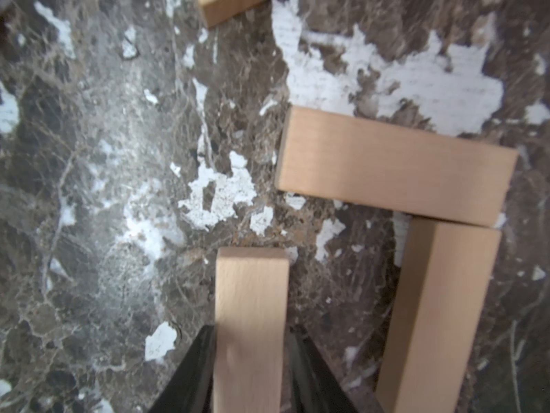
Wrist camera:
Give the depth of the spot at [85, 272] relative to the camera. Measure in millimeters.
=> 95 mm
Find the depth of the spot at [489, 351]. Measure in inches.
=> 5.2 in
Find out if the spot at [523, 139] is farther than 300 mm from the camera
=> no
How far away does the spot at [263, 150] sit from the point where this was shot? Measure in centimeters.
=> 9.9 cm
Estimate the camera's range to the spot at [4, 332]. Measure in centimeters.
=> 9.3 cm
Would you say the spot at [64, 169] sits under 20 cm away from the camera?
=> yes
